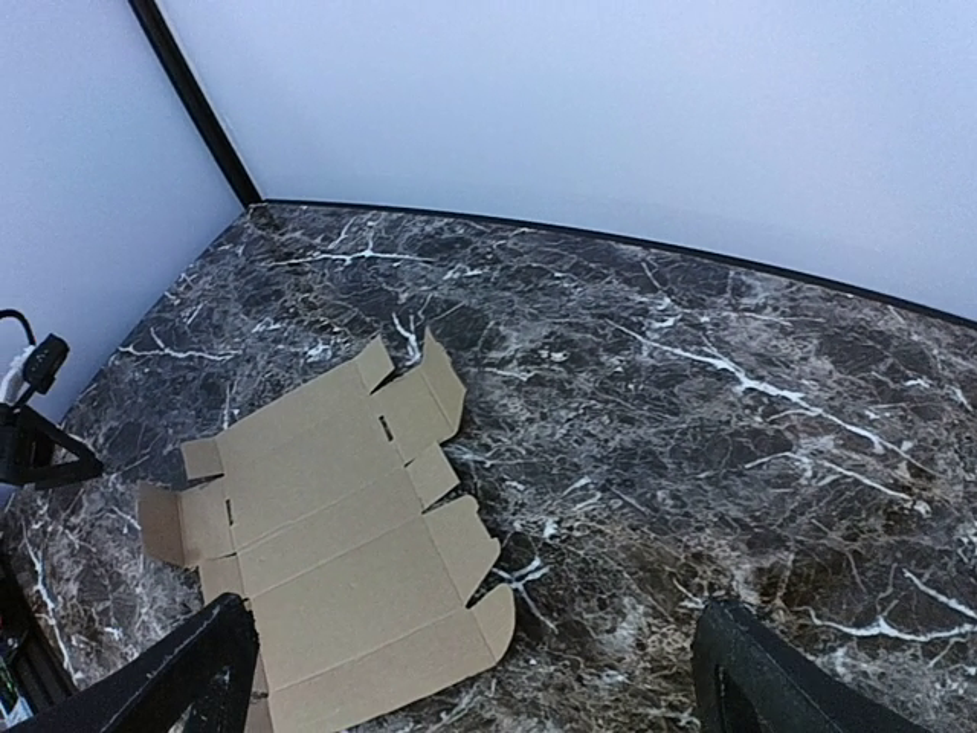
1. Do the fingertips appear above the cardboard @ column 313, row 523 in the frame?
No.
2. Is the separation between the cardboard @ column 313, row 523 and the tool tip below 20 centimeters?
No.
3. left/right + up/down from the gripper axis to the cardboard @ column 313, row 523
Left by 14.0 centimeters; down by 21.6 centimeters.
